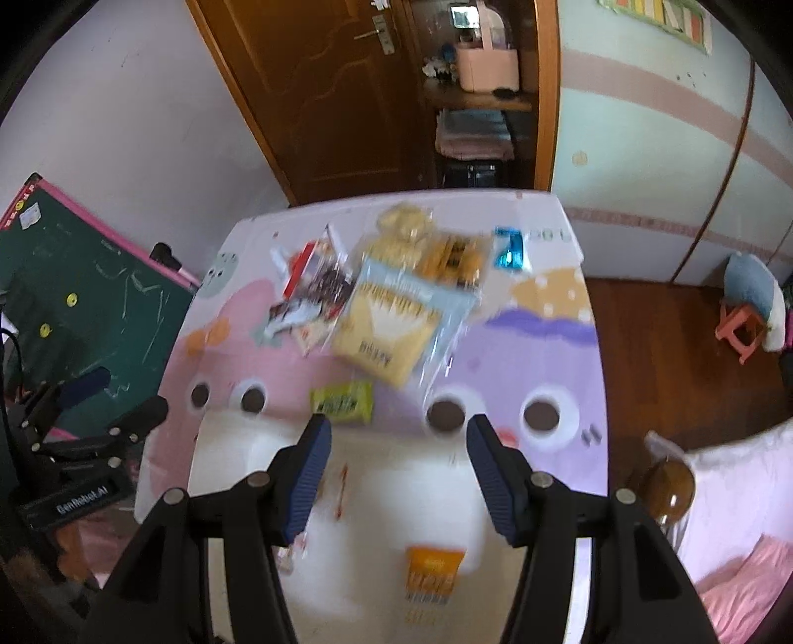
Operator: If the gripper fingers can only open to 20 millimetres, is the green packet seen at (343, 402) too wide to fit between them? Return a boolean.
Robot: true
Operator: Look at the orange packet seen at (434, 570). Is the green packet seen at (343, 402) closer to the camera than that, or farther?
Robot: farther
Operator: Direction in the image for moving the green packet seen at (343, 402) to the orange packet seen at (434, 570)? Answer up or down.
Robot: down
